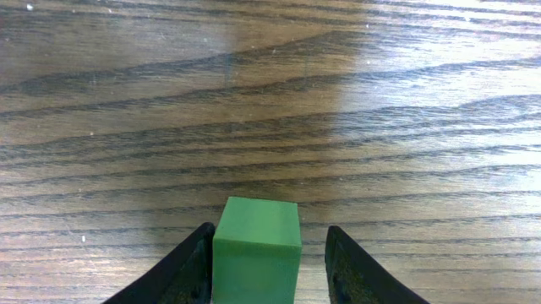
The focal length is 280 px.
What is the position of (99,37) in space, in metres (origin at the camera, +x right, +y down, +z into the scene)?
(-0.055, -0.038, 0.088)

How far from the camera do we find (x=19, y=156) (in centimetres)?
10.1

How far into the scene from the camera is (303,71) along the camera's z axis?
0.291 ft

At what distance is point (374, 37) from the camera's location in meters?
0.085

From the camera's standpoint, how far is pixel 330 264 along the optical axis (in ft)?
0.317

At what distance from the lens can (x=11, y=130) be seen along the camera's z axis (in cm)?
9.8

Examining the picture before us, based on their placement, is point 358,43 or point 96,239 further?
point 96,239

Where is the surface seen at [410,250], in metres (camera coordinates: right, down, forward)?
(0.055, 0.038, 0.108)

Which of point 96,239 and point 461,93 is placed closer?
point 461,93

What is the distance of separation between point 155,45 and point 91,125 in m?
0.037

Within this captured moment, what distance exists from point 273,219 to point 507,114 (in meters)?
0.085

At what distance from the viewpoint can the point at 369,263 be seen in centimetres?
7.3

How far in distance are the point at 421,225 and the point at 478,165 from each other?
29 mm

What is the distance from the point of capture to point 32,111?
0.314ft

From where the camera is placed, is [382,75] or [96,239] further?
[96,239]

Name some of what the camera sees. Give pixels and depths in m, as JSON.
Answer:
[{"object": "green cube", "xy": [256, 252], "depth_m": 0.081}]

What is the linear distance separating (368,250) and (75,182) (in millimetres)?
116

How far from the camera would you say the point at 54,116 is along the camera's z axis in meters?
0.096
